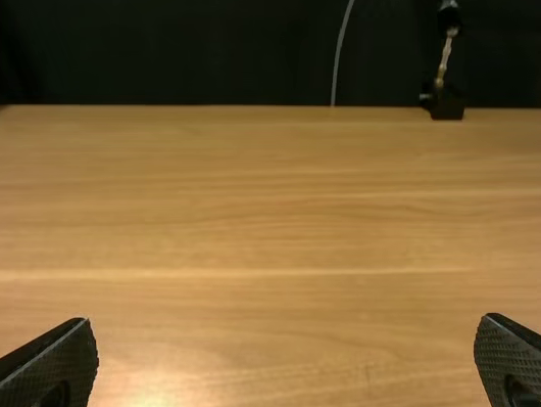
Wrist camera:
Report the depth value at pixel column 488, row 365. Measure in cm. Use a full sentence.
Pixel column 488, row 365 is at a depth of 7.6 centimetres.
So how far away from us is pixel column 4, row 132 in this picture? Measure in cm. Use a full sentence.
The z-distance from the camera to pixel column 4, row 132 is 51.6 centimetres.
I want to know how far pixel column 531, row 343 is from the camera. Measure in cm. Use a full sentence.
From the viewpoint of this photo, pixel column 531, row 343 is 6.8 centimetres away.
distance from camera to pixel column 80, row 292? Measure in cm. Use a full sentence.
The range from the camera to pixel column 80, row 292 is 29.4 centimetres.
Work out how far pixel column 488, row 365 is from pixel column 375, row 301. Measure in cm. Use a full sentence.
The real-world distance between pixel column 488, row 365 and pixel column 375, row 301 is approximately 22.1 centimetres.
How far does the camera sit from pixel column 22, row 283? Measure in cm. Use a full sentence.
Relative to the camera, pixel column 22, row 283 sits at a depth of 30.1 centimetres.
